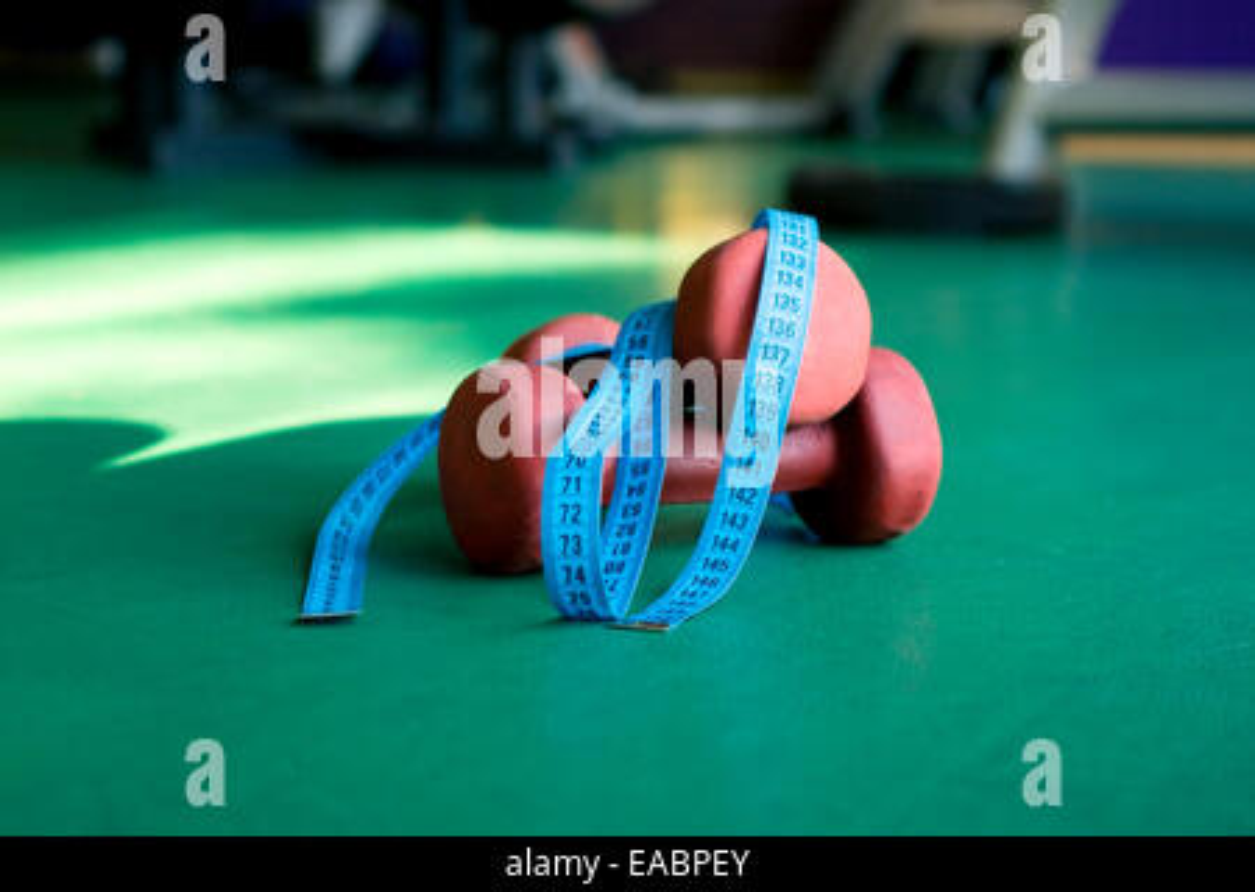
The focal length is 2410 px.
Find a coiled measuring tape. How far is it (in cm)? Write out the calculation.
Pixel: (642, 466)
Opposite edges: (308, 617), (804, 344)
Size in pixels = sqrt((804 - 308)**2 + (617 - 344)**2) = 566 px
True size ~ 19.7 cm
Depth = focal length * true size / size in pixels = 2410 * 19.7 / 566 = 83.9 cm
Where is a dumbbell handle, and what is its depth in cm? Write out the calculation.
Pixel: (790, 472)
Opposite edges: (603, 486), (838, 452)
Size in pixels = sqrt((838 - 603)**2 + (486 - 452)**2) = 237 px
True size ~ 8.6 cm
Depth = focal length * true size / size in pixels = 2410 * 8.6 / 237 = 87.5 cm
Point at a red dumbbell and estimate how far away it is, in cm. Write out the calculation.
Pixel: (815, 461)
Opposite edges: (442, 472), (938, 455)
Size in pixels = sqrt((938 - 442)**2 + (472 - 455)**2) = 496 px
True size ~ 18.0 cm
Depth = focal length * true size / size in pixels = 2410 * 18.0 / 496 = 87.5 cm
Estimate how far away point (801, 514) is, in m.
0.909
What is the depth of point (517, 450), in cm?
83.8
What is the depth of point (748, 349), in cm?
83.0
